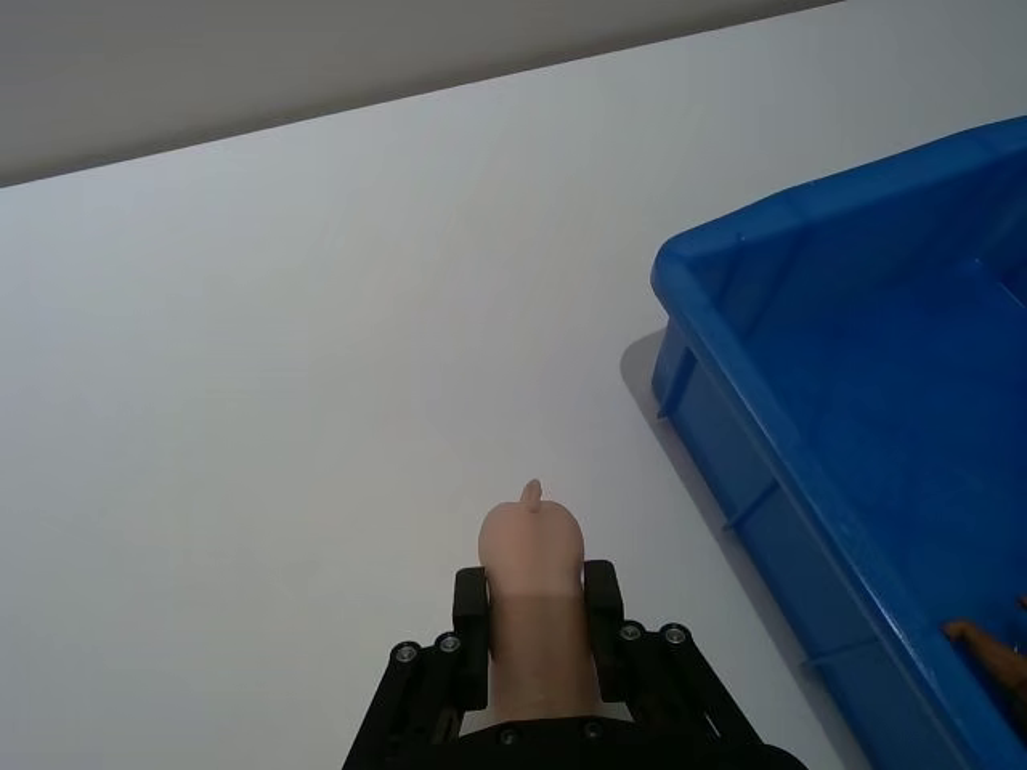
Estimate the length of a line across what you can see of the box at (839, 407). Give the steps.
Real size ≈ 15.7 cm
Edges: (839, 174), (839, 706)
Apparent size = 706 − 174 = 532 px
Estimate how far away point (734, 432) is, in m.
0.180
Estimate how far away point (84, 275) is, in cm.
24.6
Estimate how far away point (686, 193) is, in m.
0.284
